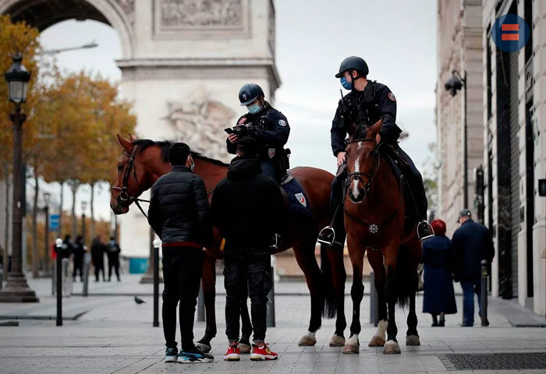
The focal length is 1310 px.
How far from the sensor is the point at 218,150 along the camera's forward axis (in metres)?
64.8

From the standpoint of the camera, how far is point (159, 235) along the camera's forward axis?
1289cm

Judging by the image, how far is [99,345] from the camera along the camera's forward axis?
1540cm

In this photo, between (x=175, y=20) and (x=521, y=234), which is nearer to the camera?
(x=521, y=234)

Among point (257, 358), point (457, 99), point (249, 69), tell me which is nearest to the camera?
point (257, 358)

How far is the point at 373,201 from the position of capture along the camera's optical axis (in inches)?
526

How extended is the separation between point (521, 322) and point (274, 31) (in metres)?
51.7

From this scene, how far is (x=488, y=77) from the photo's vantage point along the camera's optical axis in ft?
111

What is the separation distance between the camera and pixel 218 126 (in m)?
64.6

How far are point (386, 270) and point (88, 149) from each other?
47.7m

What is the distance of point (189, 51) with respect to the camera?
63.8 m

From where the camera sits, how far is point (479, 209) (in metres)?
37.7

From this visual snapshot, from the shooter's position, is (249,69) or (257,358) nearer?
(257,358)

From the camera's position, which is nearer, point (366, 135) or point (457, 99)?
point (366, 135)

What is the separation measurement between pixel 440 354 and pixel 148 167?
12.7 feet

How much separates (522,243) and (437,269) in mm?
4094

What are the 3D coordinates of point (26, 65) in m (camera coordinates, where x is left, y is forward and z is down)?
(8.33, 44.22, -4.09)

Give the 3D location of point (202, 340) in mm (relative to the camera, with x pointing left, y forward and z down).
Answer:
(740, 13742, 1616)

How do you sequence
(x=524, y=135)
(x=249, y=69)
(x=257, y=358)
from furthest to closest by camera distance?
(x=249, y=69) > (x=524, y=135) > (x=257, y=358)

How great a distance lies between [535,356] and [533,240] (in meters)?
11.5

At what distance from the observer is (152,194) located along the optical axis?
41.7 feet

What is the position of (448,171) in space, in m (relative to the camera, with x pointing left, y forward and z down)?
(-8.18, 61.22, -0.71)

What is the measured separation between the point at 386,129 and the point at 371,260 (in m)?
1.58
